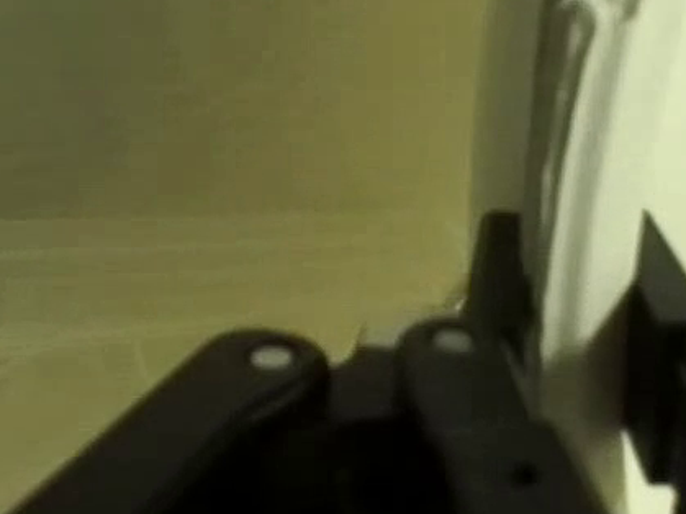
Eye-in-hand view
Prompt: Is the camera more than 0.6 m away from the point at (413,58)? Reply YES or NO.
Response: NO

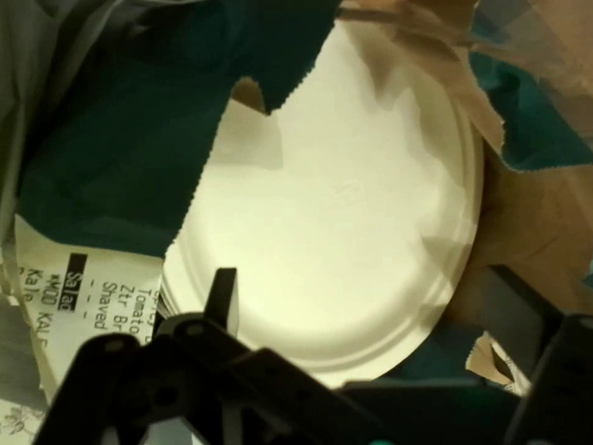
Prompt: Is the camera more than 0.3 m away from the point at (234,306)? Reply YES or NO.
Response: NO

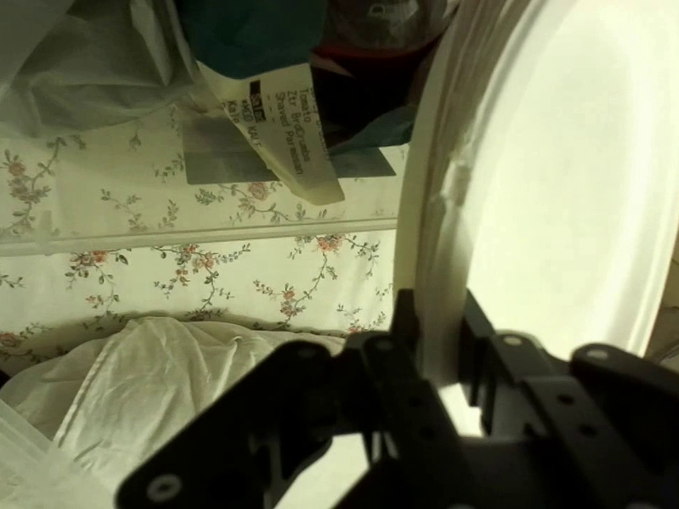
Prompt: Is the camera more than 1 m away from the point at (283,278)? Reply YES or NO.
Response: NO

